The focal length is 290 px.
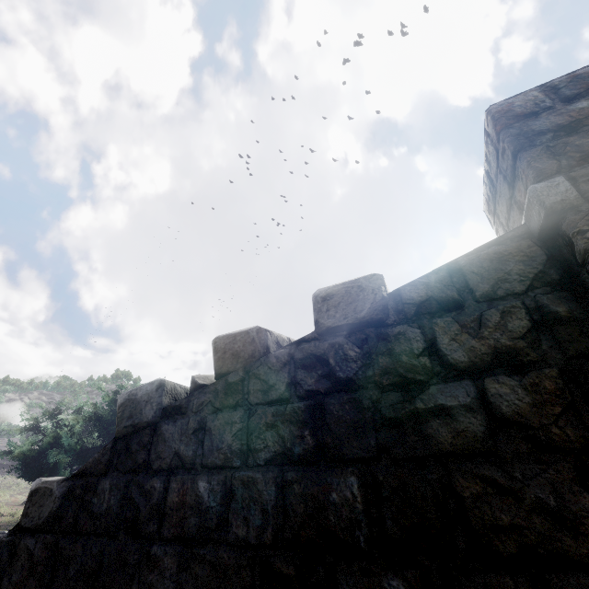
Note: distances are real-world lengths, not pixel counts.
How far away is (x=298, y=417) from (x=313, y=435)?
185mm

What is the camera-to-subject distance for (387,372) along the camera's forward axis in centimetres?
219

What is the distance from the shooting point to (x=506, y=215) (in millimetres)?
2842

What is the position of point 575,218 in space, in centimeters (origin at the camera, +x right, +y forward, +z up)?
(175, 183, 47)

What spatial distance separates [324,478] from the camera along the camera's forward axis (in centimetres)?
205

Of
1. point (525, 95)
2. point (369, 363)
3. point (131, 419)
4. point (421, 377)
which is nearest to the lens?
point (421, 377)

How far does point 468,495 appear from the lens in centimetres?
167

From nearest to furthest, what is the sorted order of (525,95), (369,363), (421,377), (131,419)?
1. (421,377)
2. (369,363)
3. (525,95)
4. (131,419)

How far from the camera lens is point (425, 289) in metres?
2.36

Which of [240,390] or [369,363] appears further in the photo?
[240,390]

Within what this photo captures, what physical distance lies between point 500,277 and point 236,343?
230 centimetres

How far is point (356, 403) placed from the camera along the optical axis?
219cm

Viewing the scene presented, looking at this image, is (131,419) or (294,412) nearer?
(294,412)

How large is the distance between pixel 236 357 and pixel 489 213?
3.21 m

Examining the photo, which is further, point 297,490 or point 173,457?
point 173,457

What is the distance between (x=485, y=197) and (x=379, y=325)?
218 cm

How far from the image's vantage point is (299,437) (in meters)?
2.26

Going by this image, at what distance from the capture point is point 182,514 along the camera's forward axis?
240cm

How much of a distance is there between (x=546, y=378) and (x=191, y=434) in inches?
108

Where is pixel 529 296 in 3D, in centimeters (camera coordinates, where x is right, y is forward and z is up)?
(160, 200, -2)

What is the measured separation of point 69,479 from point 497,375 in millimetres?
4176

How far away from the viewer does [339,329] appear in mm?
2521

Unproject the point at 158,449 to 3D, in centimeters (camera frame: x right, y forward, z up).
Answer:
(-130, 282, -149)
